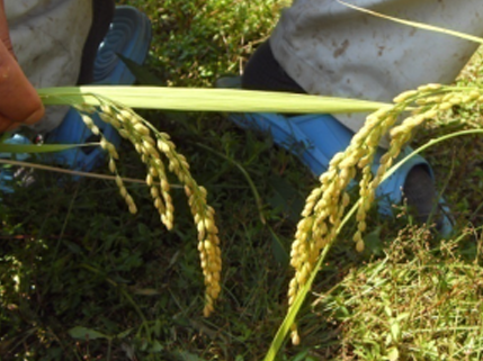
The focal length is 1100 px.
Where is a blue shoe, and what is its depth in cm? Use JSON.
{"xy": [334, 140], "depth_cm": 96.1}
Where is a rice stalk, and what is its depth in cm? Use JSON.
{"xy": [361, 161], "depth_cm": 52.8}
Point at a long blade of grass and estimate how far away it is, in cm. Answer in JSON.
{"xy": [204, 99], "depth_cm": 59.0}
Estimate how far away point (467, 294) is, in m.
0.822
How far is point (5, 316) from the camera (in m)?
0.796
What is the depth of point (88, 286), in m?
0.820
